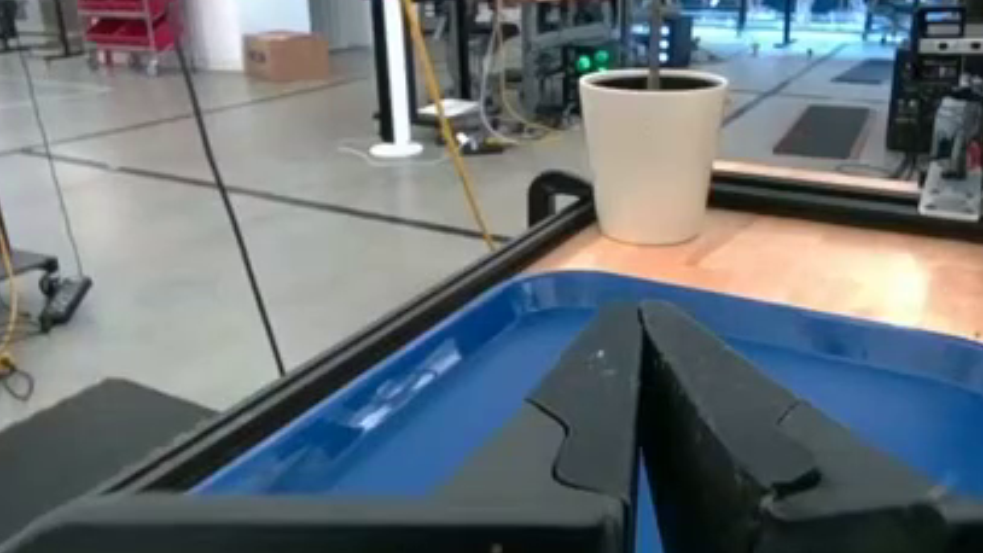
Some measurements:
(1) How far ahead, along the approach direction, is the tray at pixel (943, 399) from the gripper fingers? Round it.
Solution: ~28 cm
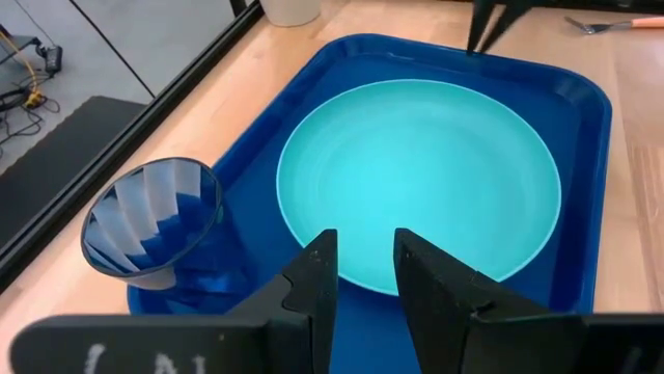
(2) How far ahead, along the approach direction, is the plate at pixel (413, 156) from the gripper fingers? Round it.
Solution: ~25 cm
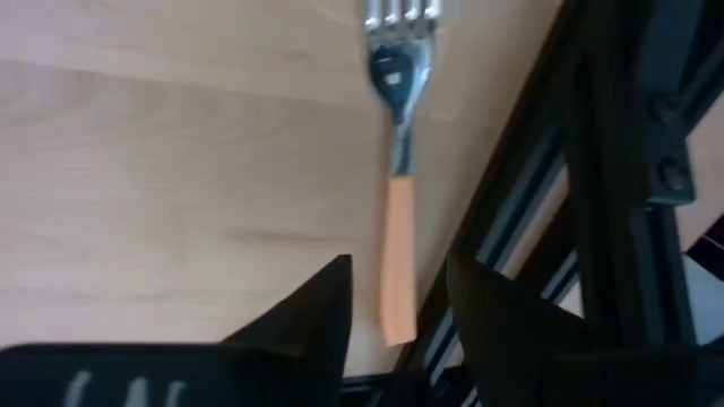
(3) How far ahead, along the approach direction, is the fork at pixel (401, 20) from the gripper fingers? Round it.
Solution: ~4 cm
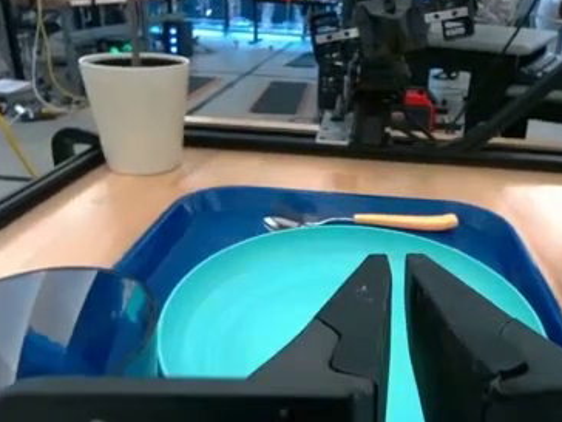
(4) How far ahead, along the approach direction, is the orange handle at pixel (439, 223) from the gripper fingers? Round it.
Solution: ~40 cm
